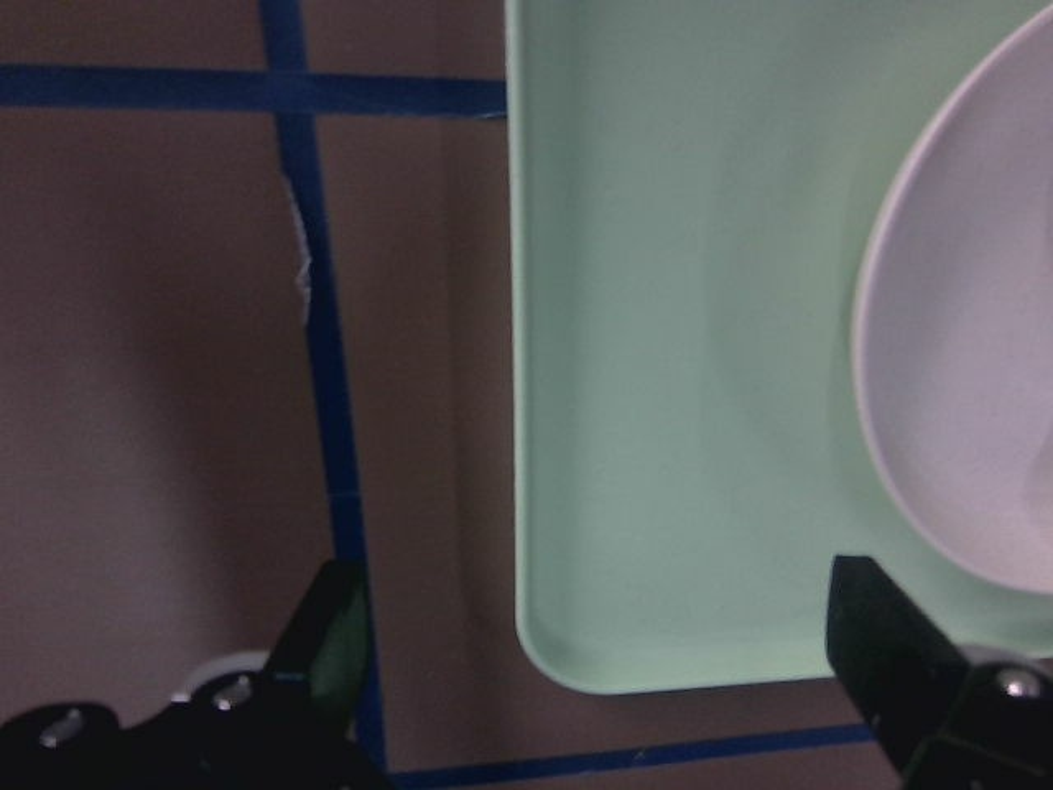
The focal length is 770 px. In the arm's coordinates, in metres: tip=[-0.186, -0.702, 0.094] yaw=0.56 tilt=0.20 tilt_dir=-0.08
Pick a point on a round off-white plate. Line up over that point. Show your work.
Round off-white plate: at (951, 333)
Where the gripper would land: (539, 432)
Error right in the picture ≈ 0.132 m
Error up in the picture ≈ 0.026 m
Picture right, in the arm's axes = (cos(yaw), sin(yaw)) = (cos(0.56), sin(0.56)) = (0.847, 0.531)
Picture up, in the arm's axes = (-sin(yaw), cos(yaw)) = (-0.531, 0.847)
Move = error right × picture right + error up × picture up = 0.132 × (0.847, 0.531) + 0.026 × (-0.531, 0.847) = (0.098, 0.092) m
New position = tip + move = (-0.186, -0.702) + (0.098, 0.092) = (-0.088, -0.610) m
Length of the move = √(0.098² + 0.092²) = 0.134 m
Already lined up (within 0.02 m)? 0.134 ≥ 0.02, so no
